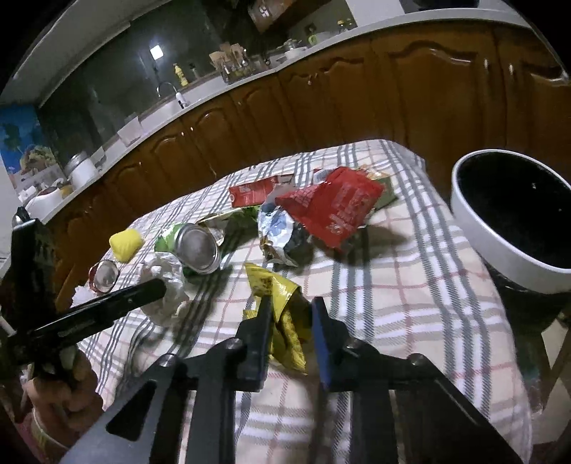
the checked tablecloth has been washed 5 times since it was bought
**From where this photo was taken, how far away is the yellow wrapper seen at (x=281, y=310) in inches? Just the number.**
4.4

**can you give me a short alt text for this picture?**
a black gripper reaches over a kitchen table with a checked cloth and a scatter of cans and crumpled wrappers.

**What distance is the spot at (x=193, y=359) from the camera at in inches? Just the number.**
2.8

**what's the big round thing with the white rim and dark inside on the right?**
it looks like a large round bin or basin, white on the outside and black inside.

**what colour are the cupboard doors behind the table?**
dark brown

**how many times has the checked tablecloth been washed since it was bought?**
it's been washed 5 times.

